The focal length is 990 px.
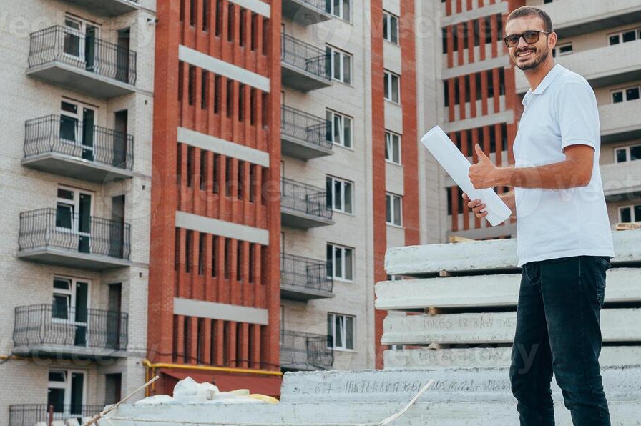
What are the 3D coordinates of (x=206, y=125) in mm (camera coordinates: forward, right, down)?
(34751, -3958, -3049)

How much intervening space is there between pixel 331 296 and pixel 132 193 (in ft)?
32.2

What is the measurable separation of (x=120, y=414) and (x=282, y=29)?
34.5 m

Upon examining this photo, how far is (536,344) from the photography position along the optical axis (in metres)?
4.42

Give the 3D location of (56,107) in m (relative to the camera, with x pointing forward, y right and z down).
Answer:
(31.28, -8.17, -3.28)

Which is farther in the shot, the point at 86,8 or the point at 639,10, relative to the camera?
the point at 639,10

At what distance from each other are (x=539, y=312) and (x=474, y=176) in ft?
2.28

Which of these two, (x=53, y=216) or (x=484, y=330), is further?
(x=53, y=216)

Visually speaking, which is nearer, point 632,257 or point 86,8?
point 632,257

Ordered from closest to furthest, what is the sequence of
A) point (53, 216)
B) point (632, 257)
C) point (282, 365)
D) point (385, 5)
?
point (632, 257)
point (53, 216)
point (282, 365)
point (385, 5)

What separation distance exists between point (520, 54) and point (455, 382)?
217cm

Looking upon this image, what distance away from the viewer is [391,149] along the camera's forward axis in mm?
45075

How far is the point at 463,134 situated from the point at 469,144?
0.90 meters

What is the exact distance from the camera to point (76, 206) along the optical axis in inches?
1242

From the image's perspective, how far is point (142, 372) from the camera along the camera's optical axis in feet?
101

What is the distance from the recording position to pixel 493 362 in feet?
23.7

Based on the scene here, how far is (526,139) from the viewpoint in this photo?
4.53m

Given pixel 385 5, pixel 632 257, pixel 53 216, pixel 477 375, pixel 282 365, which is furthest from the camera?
pixel 385 5

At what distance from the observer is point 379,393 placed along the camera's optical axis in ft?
20.4

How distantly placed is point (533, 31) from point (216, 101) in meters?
31.7

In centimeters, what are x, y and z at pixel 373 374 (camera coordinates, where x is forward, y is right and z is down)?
(645, 35, 105)

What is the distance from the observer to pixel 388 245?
1703 inches

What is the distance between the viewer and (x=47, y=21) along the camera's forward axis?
103 feet
